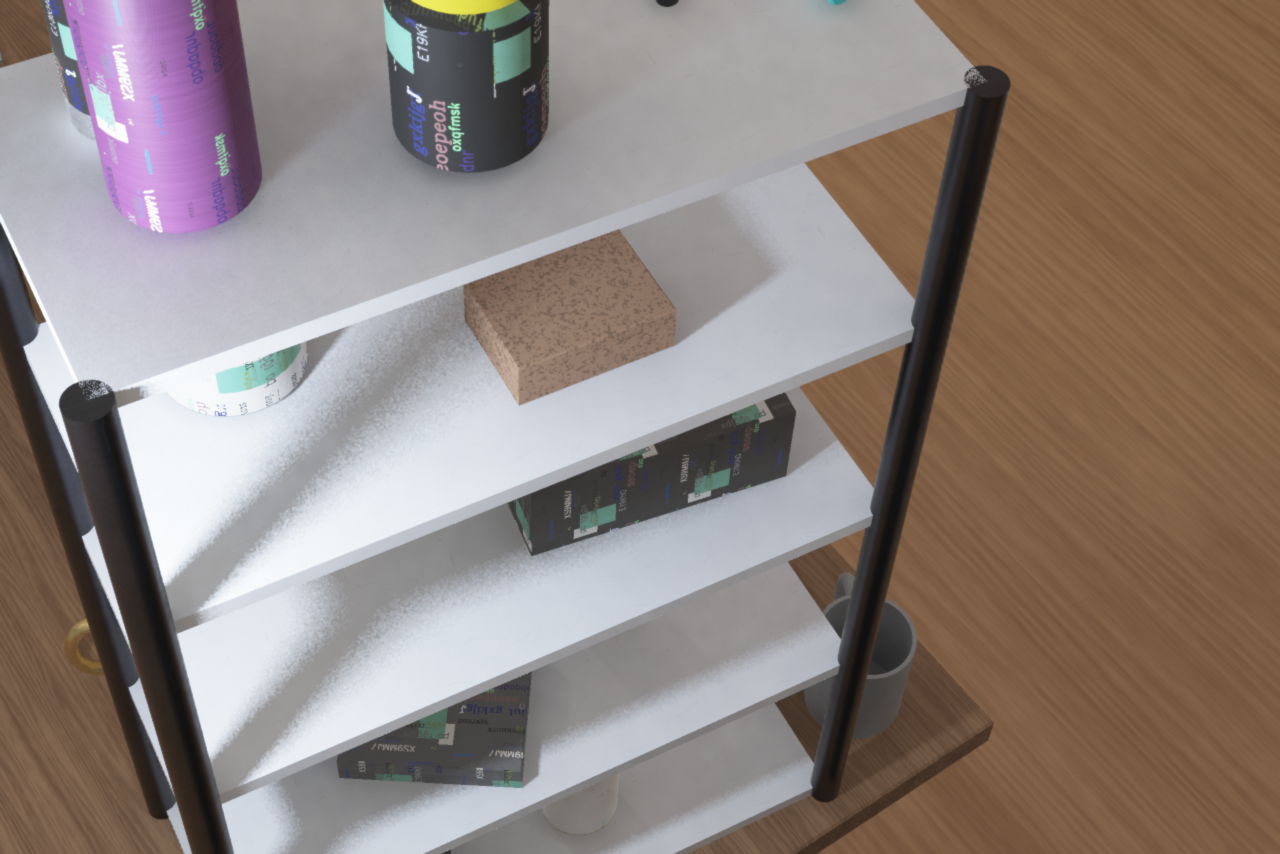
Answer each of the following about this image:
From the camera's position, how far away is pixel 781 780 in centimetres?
143.2

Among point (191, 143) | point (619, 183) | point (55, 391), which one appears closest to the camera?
point (191, 143)

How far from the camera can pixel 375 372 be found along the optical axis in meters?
1.010

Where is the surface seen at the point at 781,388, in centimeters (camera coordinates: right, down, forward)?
(7.1, -1.9, 102.2)

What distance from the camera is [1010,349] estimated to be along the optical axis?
2788mm

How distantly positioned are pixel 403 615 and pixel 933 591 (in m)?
1.507

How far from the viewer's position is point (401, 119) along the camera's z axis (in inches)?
33.64

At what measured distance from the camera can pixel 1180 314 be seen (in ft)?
9.317

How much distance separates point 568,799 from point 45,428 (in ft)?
1.530

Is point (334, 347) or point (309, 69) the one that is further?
point (334, 347)

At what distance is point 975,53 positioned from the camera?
10.371ft

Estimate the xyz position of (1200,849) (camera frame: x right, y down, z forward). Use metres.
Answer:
(0.643, 0.484, 2.331)

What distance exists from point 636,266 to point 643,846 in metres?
0.526

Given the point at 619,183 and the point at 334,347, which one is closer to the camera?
the point at 619,183

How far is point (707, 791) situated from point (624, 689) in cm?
17.7

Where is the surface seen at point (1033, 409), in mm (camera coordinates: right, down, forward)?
(527, -23, 2724)

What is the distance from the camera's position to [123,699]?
1279 millimetres

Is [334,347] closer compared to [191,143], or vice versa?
[191,143]

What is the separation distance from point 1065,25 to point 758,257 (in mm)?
2293

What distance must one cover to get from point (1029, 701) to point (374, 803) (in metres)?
1.373

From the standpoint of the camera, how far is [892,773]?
4.760ft

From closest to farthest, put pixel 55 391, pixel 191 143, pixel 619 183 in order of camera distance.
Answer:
pixel 191 143
pixel 619 183
pixel 55 391

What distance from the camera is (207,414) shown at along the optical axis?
0.984m
